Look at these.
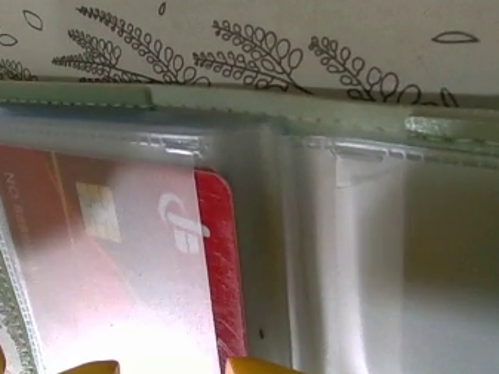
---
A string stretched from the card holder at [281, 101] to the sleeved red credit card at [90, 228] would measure 4.2 cm.
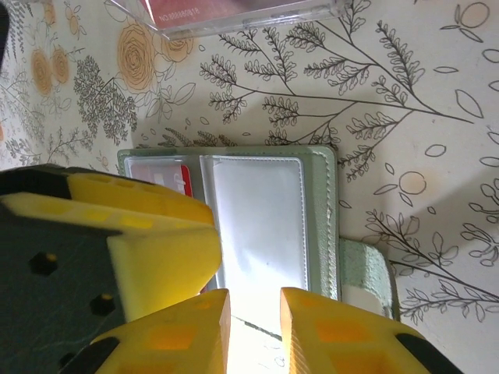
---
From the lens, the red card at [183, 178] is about 17.0 cm away.
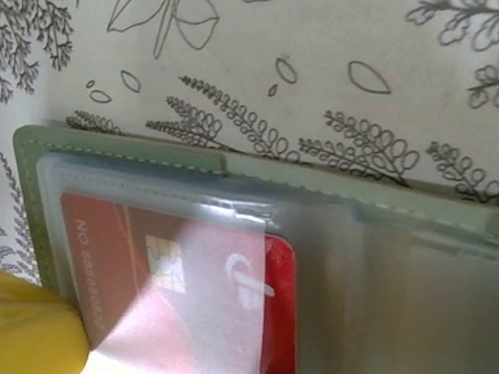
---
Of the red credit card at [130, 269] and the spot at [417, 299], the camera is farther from the red credit card at [130, 269].
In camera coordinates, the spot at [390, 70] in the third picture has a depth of 7.2 cm.
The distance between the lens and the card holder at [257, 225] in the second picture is 15.1 cm.
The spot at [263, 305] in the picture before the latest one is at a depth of 16.7 cm.
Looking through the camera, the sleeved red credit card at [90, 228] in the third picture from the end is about 10.3 cm away.
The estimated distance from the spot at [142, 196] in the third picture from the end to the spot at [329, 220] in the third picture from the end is 2.9 cm.
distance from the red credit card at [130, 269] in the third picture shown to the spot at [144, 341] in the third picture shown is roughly 1.7 cm
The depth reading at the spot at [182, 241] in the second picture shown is 9.1 cm.
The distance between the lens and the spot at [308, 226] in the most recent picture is 7.8 cm.
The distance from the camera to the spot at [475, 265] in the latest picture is 6.8 cm.
